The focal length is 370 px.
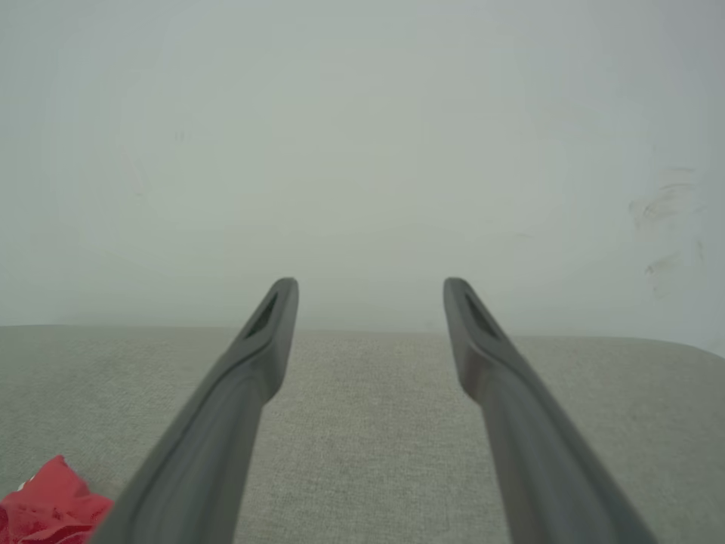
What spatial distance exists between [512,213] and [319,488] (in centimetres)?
46.3

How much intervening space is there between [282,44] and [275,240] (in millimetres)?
298

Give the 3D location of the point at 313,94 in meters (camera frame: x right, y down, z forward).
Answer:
(-0.074, -0.264, 0.544)

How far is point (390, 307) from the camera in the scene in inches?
25.56

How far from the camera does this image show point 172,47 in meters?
0.55

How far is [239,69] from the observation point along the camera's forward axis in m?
0.55

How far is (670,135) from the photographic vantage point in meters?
0.48

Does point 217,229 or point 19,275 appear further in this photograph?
point 19,275

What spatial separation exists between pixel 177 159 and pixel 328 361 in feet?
1.48

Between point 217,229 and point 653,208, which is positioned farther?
point 217,229

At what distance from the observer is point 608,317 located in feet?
1.94

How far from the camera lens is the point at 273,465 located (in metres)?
0.28

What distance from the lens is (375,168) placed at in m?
0.57

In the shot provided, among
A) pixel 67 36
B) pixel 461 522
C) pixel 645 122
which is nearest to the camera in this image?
pixel 461 522

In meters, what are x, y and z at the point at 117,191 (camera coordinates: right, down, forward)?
(-0.445, -0.147, 0.664)

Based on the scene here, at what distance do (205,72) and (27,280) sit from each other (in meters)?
0.63

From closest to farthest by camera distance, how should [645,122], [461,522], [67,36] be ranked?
[461,522] → [645,122] → [67,36]

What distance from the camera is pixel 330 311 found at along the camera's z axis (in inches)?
26.45

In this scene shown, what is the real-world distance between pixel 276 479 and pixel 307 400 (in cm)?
8.5

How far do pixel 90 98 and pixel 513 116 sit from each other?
68.1 centimetres

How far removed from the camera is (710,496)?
9.29 inches

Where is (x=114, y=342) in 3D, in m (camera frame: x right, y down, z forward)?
(-0.333, 0.094, 0.493)
